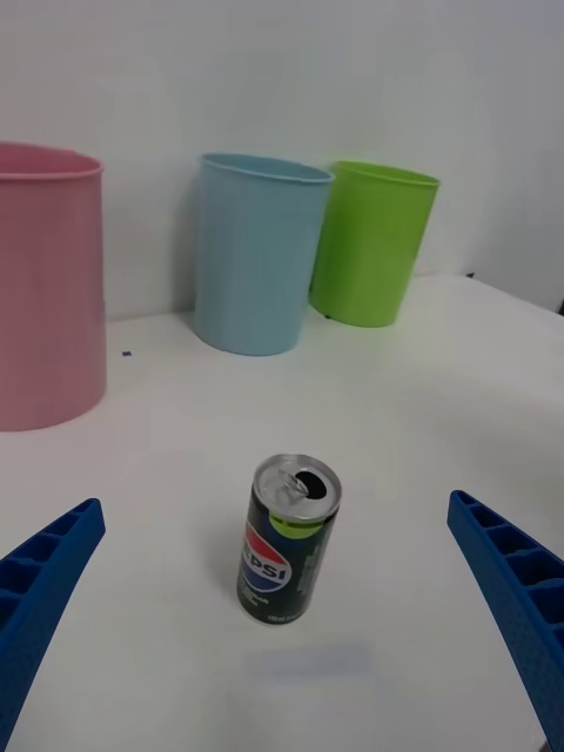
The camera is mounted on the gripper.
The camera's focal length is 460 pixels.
- Range to the pink bin at pixel [46, 288]? (in centimeters)
- 37.3 cm
- Range to the small dark aluminum can at pixel [290, 556]? (in centimeters)
- 26.2 cm
- Range to the lime green bin at pixel [370, 242]? (in centimeters)
- 67.8 cm
- Range to the light blue bin at pixel [256, 253]? (in centimeters)
- 54.1 cm
- Could you tell me the width of the small dark aluminum can at pixel [290, 556]? (in centimeters)
- 4.9 cm
- Measure longest side of the small dark aluminum can at pixel [290, 556]. (in centimeters)
- 11.1 cm
